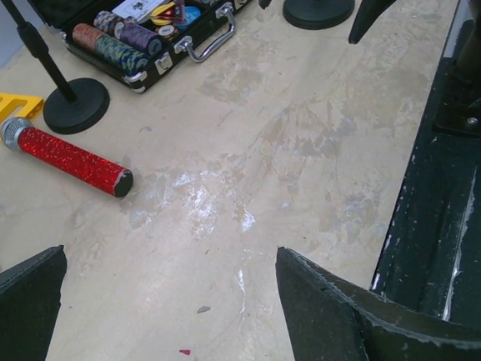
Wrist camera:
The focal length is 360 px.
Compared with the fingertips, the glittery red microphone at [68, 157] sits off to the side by 0.152 m left.
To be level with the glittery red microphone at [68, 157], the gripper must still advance 0.274 m.
